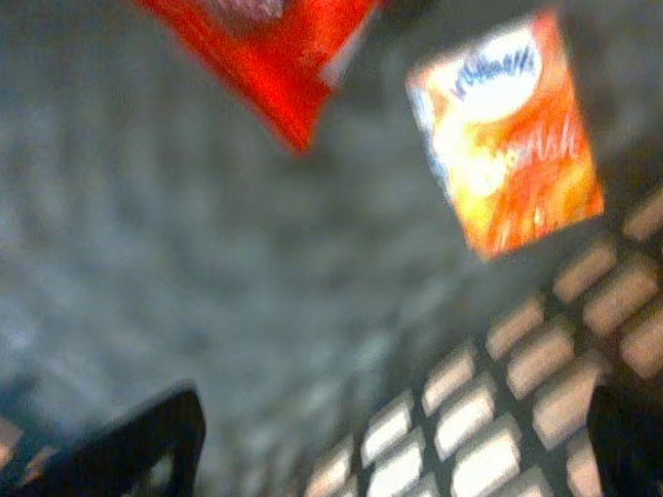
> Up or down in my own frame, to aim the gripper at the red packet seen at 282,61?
up
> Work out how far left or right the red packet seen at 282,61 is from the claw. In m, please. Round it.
0.04 m to the left
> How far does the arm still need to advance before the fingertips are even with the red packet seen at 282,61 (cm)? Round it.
about 8 cm
